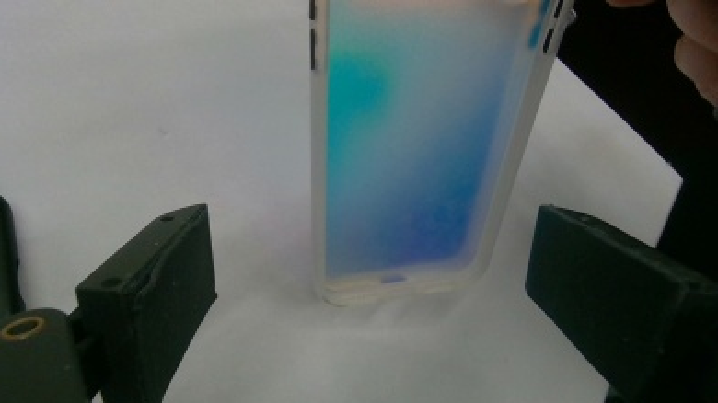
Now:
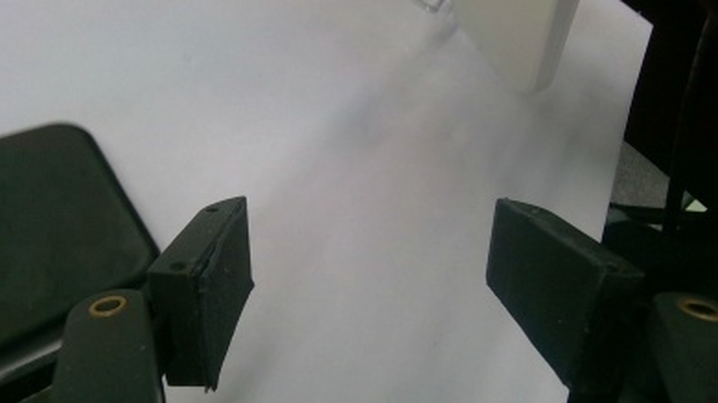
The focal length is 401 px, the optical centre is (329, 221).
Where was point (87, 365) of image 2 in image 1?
on the gripper
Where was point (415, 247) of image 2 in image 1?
out of view
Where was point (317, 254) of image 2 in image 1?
[237, 398]
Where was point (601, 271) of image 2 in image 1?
on the gripper
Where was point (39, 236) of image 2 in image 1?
out of view
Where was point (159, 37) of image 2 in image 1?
[138, 103]
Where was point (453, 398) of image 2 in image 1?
out of view
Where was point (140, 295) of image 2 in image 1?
on the gripper
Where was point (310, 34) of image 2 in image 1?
[308, 126]
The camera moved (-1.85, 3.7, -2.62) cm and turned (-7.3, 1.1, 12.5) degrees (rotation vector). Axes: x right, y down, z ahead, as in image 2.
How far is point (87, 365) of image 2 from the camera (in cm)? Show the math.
Same point in image 1: it moves with the camera, so can't triangulate
Depth by eye ≈ 5.4 cm
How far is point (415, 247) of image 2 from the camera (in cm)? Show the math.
Same point in image 1: out of view, so can't triangulate
Depth by eye ≈ 19.8 cm
